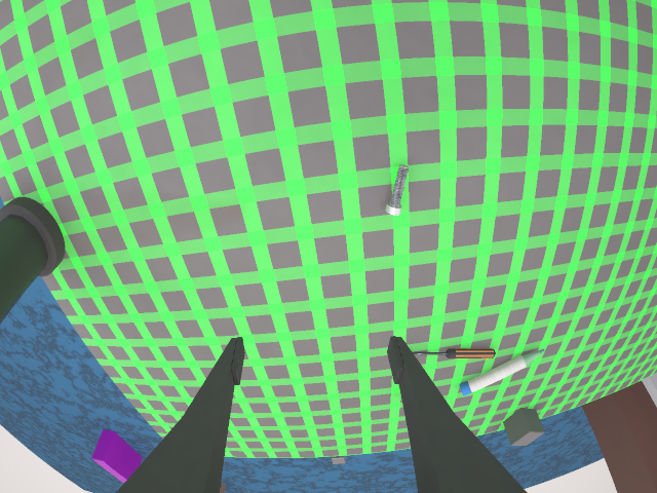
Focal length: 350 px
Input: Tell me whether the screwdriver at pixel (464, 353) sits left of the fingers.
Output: No.
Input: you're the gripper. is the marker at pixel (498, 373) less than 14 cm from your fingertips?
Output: No.
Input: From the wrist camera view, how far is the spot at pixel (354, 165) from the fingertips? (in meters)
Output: 0.156 m.
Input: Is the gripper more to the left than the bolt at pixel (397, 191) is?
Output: Yes.
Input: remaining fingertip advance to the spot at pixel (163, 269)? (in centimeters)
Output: 15.8 cm.
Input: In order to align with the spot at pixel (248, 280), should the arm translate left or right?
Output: Left.
